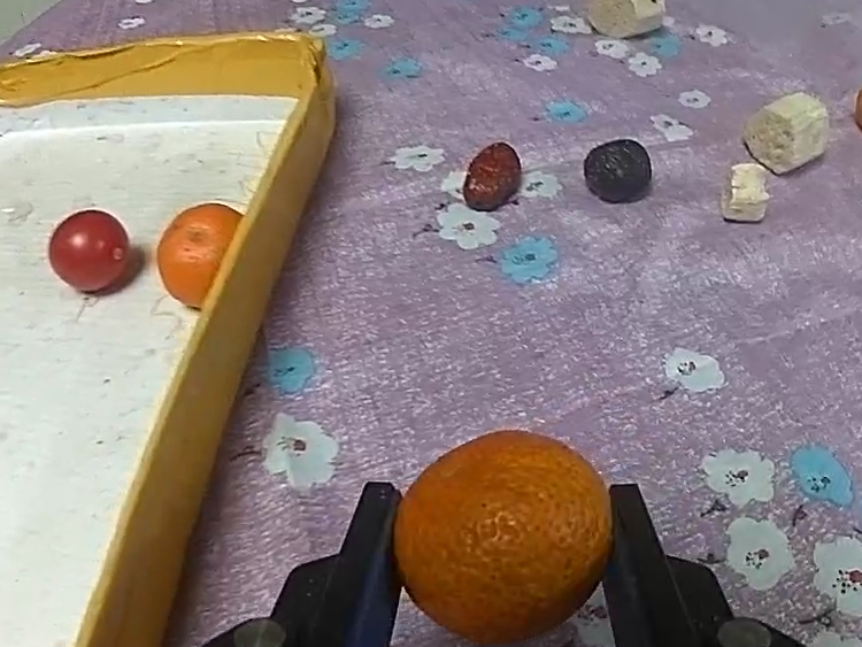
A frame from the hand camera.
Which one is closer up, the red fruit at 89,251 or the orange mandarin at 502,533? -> That's the orange mandarin.
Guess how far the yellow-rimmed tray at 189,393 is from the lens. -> Looks like 15.4 cm.
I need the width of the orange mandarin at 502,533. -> Looks like 3.4 cm.
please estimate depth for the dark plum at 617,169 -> Roughly 25.4 cm.
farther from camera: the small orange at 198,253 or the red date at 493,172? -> The red date is deeper.
